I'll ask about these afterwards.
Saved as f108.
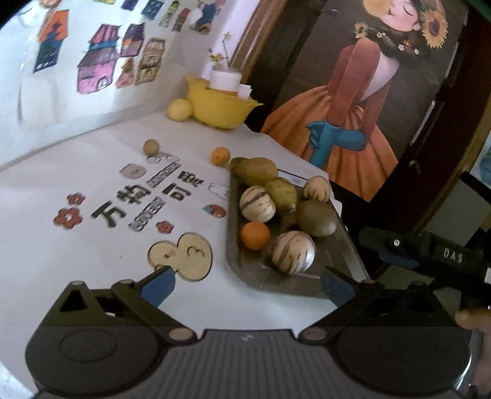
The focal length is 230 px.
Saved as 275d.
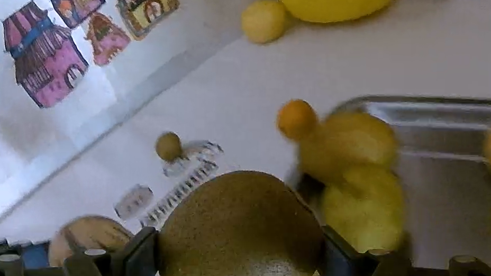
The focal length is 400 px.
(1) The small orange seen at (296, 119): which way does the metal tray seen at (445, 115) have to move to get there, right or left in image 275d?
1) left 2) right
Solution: 1
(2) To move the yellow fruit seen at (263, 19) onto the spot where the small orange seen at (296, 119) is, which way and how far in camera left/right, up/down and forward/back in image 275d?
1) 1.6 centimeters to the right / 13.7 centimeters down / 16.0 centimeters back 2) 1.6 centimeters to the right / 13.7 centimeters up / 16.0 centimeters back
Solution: 1
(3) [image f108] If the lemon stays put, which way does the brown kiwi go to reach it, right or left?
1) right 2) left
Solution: 2
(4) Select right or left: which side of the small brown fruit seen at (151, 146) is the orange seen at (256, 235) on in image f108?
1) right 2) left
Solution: 1
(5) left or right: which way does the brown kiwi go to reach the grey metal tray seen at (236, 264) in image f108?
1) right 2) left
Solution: 2
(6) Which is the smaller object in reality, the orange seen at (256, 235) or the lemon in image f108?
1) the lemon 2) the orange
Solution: 2
